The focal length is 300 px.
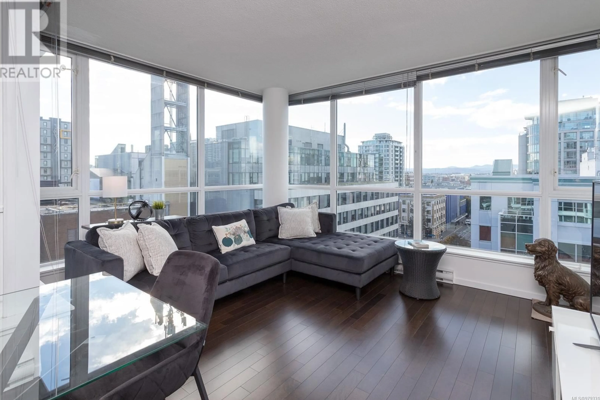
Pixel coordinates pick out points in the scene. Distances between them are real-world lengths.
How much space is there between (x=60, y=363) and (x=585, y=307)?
340 centimetres

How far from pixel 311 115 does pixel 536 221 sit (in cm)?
341

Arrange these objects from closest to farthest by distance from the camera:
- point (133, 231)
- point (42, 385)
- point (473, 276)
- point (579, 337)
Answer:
point (42, 385) → point (579, 337) → point (133, 231) → point (473, 276)

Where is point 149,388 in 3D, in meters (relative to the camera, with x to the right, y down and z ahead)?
(-0.58, 0.73, 1.16)

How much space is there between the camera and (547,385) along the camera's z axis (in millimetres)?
1840

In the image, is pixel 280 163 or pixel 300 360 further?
pixel 280 163

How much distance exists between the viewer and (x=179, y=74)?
3.93 meters

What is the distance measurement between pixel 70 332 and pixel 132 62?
3265 mm

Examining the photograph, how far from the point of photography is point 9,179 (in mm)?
1516

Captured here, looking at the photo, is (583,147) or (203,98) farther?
(203,98)

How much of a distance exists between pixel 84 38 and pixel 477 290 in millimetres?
4903

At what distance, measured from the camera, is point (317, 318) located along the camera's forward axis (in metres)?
2.74

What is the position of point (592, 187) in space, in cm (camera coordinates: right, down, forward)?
(267, -11, 274)

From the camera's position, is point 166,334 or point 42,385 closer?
point 42,385

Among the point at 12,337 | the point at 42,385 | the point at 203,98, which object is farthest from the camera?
the point at 203,98

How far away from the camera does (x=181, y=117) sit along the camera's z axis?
4064mm

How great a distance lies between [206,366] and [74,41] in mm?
3250

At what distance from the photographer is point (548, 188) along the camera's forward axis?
10.4ft

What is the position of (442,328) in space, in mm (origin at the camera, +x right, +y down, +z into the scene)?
(1206, 1091, 2540)

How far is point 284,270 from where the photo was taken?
142 inches

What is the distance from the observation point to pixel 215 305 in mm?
2980

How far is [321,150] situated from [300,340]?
10.8 feet

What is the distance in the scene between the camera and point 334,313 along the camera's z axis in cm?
284
